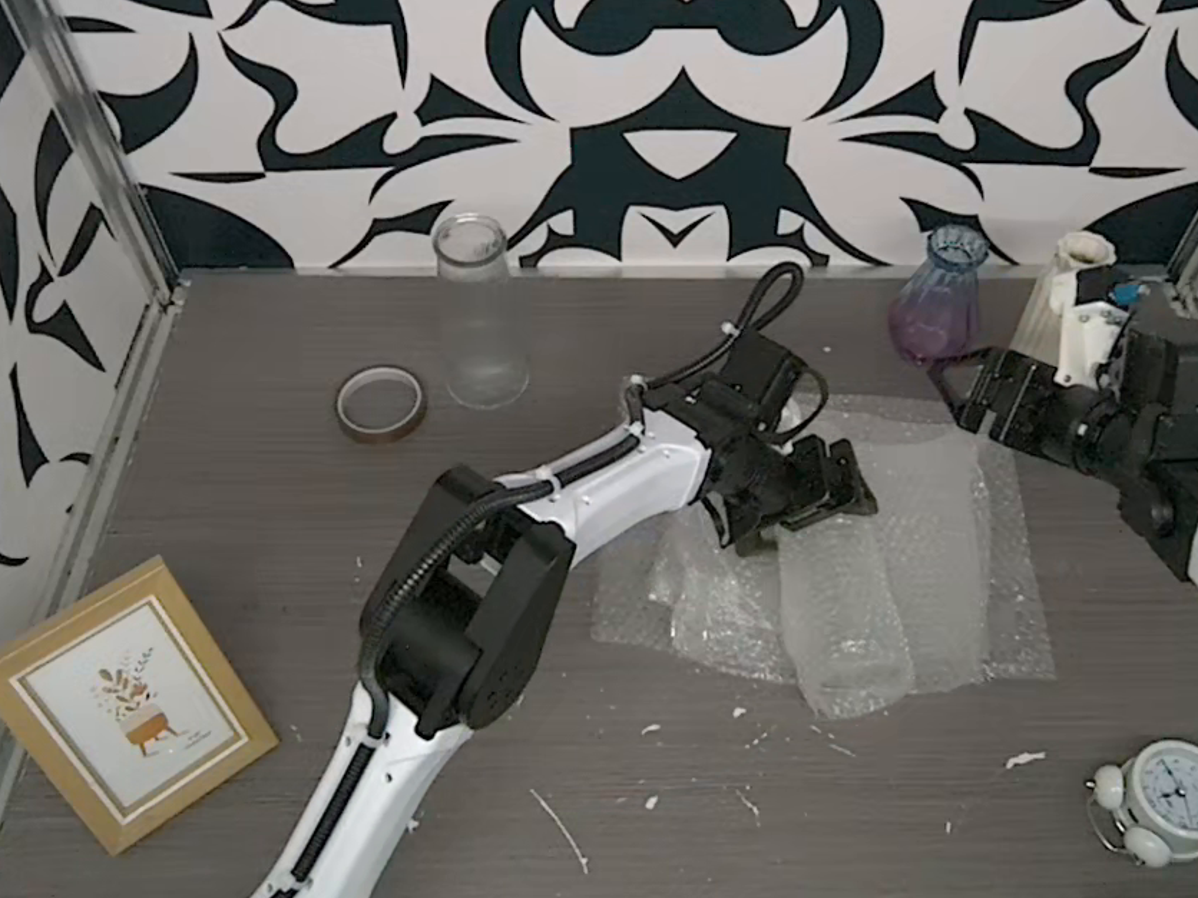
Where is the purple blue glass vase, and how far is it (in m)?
(942, 300), 1.073 m
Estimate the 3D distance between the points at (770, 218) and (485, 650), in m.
0.746
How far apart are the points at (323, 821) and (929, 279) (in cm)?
74.8
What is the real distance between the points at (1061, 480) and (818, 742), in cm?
31.4
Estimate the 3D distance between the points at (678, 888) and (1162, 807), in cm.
37.3
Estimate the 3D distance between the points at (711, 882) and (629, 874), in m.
0.063
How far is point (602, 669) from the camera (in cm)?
93.8
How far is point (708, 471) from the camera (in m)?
0.764
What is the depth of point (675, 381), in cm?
84.1
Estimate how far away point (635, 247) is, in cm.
124.5
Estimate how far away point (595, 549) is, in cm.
66.3
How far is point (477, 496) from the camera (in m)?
0.621
